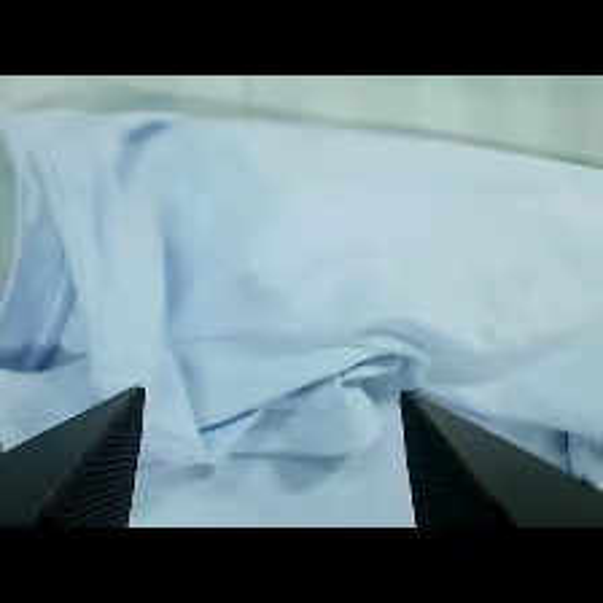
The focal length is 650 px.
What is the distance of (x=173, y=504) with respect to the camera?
1.125 ft

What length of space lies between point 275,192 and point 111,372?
5.34 inches

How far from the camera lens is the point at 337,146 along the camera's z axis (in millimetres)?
387

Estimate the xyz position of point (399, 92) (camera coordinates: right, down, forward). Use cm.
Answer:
(7.5, -13.8, 40.7)

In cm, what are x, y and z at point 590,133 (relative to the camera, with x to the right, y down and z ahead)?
(23.4, -13.5, 48.8)

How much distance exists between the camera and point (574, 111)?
480 millimetres

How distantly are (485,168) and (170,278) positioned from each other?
23.6 cm

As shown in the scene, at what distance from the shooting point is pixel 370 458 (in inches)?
15.52

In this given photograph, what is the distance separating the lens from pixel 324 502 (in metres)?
0.38

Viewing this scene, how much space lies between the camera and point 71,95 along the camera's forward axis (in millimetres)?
317

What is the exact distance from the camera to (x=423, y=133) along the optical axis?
41.6cm

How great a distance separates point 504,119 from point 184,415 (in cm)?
30.0

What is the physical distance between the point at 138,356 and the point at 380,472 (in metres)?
0.17

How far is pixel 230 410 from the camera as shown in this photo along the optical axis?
1.145ft

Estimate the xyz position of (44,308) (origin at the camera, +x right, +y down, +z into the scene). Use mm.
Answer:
(-114, -2, 313)

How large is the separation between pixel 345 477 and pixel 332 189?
6.79 inches

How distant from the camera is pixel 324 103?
15.04 inches

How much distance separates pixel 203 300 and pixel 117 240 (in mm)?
55
